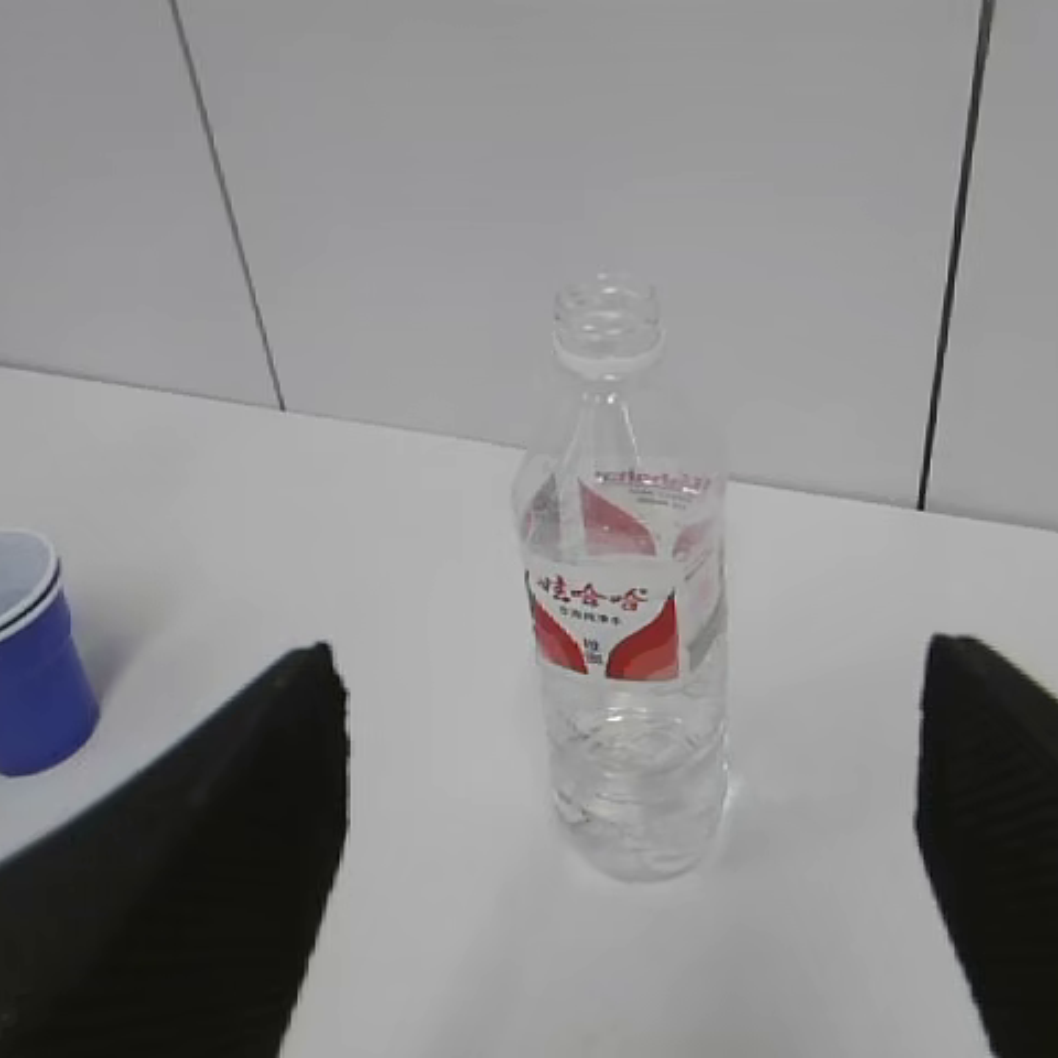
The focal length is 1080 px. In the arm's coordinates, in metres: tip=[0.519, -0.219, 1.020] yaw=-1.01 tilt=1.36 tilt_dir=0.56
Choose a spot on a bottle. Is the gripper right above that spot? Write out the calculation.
Bottle: pixel (627, 598)
Going straight down, the gripper lands: below the image
Gap right in the image ≈ 0.006 m
Gap up in the image ≈ 0.152 m
Image right, in the arm's axes = (cos(yaw), sin(yaw)) = (cos(-1.01), sin(-1.01)) = (0.532, -0.847)
Image up, in the arm's axes = (-sin(yaw), cos(yaw)) = (0.847, 0.532)
Move = gap right · image right + gap up · image up = 0.006 · (0.532, -0.847) + 0.152 · (0.847, 0.532) = (0.132, 0.076) m
New position = tip + move = (0.519, -0.219) + (0.132, 0.076) = (0.651, -0.143) m
Length of the move = √(0.132² + 0.076²) = 0.152 m
Lined up (within 0.02 m)? 0.152 ≥ 0.02, so no
